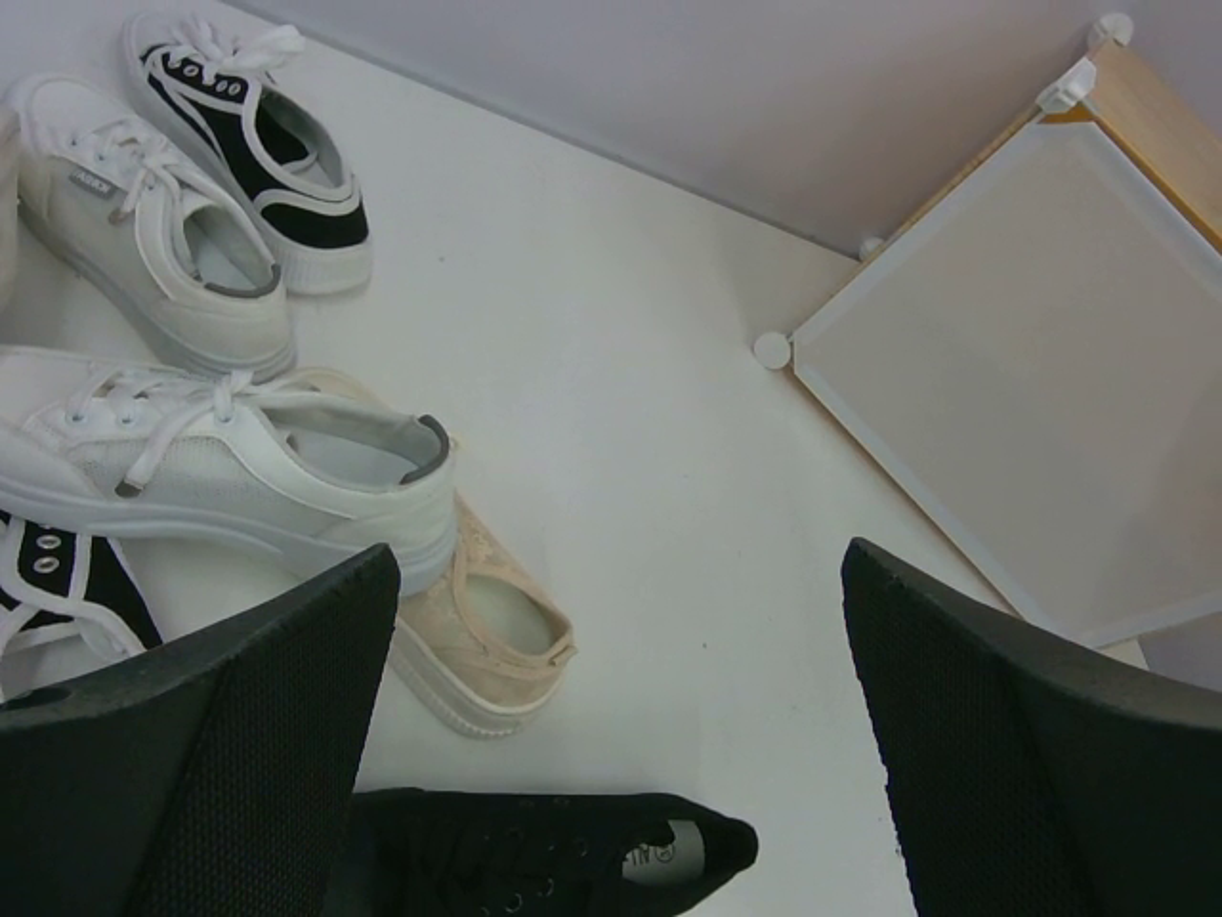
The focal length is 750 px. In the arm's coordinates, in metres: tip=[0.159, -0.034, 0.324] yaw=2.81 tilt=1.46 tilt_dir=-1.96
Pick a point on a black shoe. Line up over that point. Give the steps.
Black shoe: at (426, 854)
Where the gripper would land: (343, 788)
Gap right in the picture ≈ 0.037 m
Gap up in the picture ≈ -0.033 m
Picture right, in the arm's axes = (cos(yaw), sin(yaw)) = (cos(2.81), sin(2.81)) = (-0.946, 0.326)
Picture up, in the arm's axes = (-sin(yaw), cos(yaw)) = (-0.326, -0.946)
Move = gap right × picture right + gap up × picture up = 0.037 × (-0.946, 0.326) + (-0.033) × (-0.326, -0.946) = (-0.024, 0.043) m
New position = tip + move = (0.159, -0.034) + (-0.024, 0.043) = (0.135, 0.009) m
Distance to move = √((-0.024)² + 0.043²) = 0.049 m
Lined up before the move (within 0.02 m)? 0.049 ≥ 0.02, so no
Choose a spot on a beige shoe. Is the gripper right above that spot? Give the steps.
Beige shoe: at (482, 648)
Where the gripper would land: (343, 788)
Gap right in the picture ≈ 0.047 m
Gap up in the picture ≈ 0.062 m
Picture right, in the arm's axes = (cos(yaw), sin(yaw)) = (cos(2.81), sin(2.81)) = (-0.946, 0.326)
Picture up, in the arm's axes = (-sin(yaw), cos(yaw)) = (-0.326, -0.946)
Move = gap right × picture right + gap up × picture up = 0.047 × (-0.946, 0.326) + 0.062 × (-0.326, -0.946) = (-0.065, -0.043) m
New position = tip + move = (0.159, -0.034) + (-0.065, -0.043) = (0.094, -0.077) m
Distance to move = √((-0.065)² + (-0.043)²) = 0.078 m
Lined up (within 0.02 m)? 0.078 ≥ 0.02, so no
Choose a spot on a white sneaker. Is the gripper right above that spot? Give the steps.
White sneaker: at (117, 201)
Where the gripper would land: (343, 788)
Gap right in the picture ≈ -0.189 m
Gap up in the picture ≈ 0.286 m
Picture right, in the arm's axes = (cos(yaw), sin(yaw)) = (cos(2.81), sin(2.81)) = (-0.946, 0.326)
Picture up, in the arm's axes = (-sin(yaw), cos(yaw)) = (-0.326, -0.946)
Move = gap right × picture right + gap up × picture up = -0.189 × (-0.946, 0.326) + 0.286 × (-0.326, -0.946) = (0.086, -0.332) m
New position = tip + move = (0.159, -0.034) + (0.086, -0.332) = (0.245, -0.366) m
Distance to move = √(0.086² + (-0.332)²) = 0.343 m
Lined up (within 0.02 m)? 0.343 ≥ 0.02, so no
